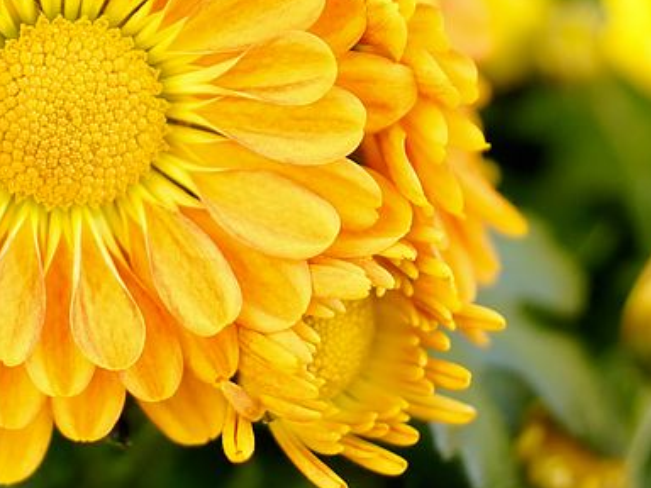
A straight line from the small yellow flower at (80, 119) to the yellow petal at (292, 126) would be 18 mm long.
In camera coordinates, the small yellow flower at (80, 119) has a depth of 192 mm.
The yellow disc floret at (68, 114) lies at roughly 192 mm from the camera.
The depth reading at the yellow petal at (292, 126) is 187 mm.
